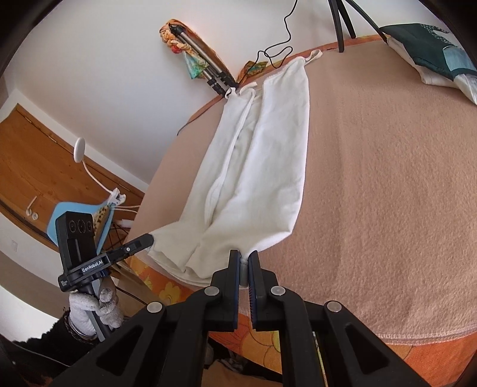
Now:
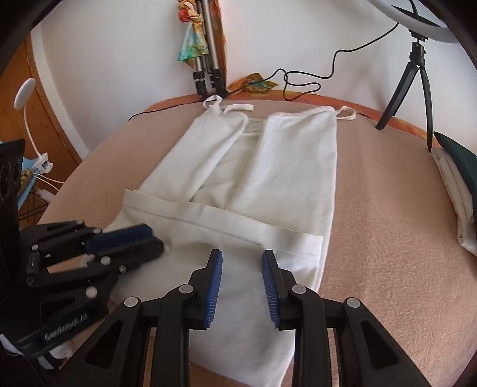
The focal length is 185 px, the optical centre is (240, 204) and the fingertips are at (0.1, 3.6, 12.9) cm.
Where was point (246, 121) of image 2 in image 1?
[254, 92]
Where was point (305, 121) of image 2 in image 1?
[285, 73]
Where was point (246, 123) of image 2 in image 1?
[254, 93]
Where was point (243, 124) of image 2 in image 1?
[252, 95]
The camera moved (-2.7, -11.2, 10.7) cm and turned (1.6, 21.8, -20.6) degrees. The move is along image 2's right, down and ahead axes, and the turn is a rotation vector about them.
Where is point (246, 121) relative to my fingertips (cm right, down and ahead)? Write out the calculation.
In image 1: (254, 92)
Lens distortion: too large to triangulate
Depth by eye: about 23.7 cm
Right of the camera: about 0.8 cm
Down from the camera: about -11.6 cm
From the fingertips = (right, down, depth) - fingertips = (0.8, -11.6, 23.7) - (0.1, 3.6, 12.9) = (0.7, -15.2, 10.8) cm
Would closing now pinch that exact spot? no
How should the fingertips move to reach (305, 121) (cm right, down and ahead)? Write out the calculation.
In image 1: (285, 73)
Lens distortion: too large to triangulate
Depth by eye: about 20.8 cm
Right of the camera: about 8.3 cm
Down from the camera: about -10.7 cm
From the fingertips = (right, down, depth) - fingertips = (8.3, -10.7, 20.8) - (0.1, 3.6, 12.9) = (8.2, -14.3, 7.9) cm
Would closing now pinch that exact spot? no
